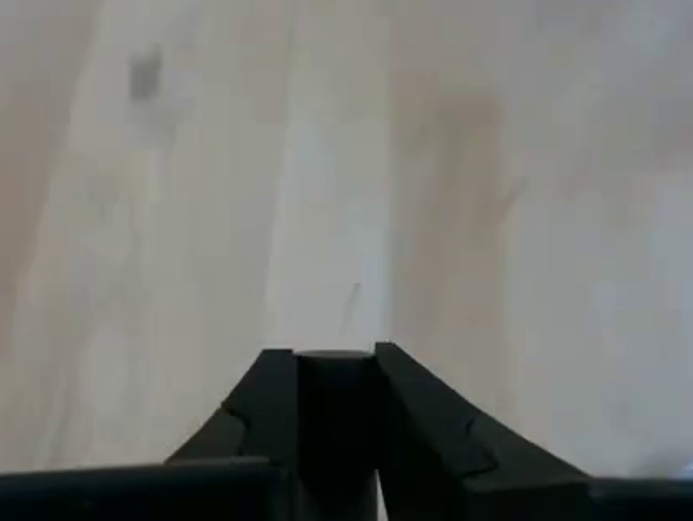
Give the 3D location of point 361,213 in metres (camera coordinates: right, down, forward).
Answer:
(0.005, -0.018, 0.215)

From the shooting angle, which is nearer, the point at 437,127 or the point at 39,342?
the point at 39,342

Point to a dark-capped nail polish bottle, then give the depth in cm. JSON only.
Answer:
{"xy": [334, 438], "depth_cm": 9.2}

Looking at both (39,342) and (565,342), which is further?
(565,342)

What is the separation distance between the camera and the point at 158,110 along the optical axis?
0.718 ft

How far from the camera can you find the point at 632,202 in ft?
0.766

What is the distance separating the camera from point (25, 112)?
0.210m

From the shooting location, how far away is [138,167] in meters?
0.209

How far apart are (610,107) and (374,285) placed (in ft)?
0.449

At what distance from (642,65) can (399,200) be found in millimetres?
136

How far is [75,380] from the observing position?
0.582 feet

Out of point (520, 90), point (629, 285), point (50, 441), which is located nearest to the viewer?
point (50, 441)

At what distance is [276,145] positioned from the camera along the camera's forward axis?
22.1 cm

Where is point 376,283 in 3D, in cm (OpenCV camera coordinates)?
(1.1, 0.9, 20.6)

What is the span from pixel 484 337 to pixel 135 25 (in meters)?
0.199

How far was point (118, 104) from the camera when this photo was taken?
217mm

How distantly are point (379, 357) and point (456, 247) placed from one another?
0.123 meters

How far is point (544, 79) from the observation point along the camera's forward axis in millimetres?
250
